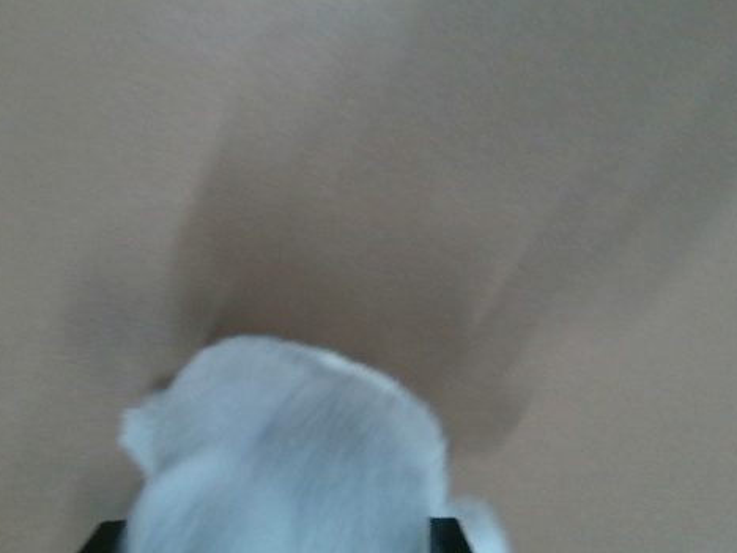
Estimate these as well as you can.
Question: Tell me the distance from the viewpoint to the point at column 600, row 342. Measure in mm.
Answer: About 199 mm.

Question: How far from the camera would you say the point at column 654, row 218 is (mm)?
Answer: Somewhere near 190 mm.

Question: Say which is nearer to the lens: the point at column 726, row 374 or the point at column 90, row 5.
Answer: the point at column 90, row 5

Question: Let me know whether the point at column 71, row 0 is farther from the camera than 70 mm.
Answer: yes

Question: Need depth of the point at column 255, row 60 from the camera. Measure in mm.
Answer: Depth: 168 mm.

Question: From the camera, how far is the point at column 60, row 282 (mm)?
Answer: 177 mm or so.

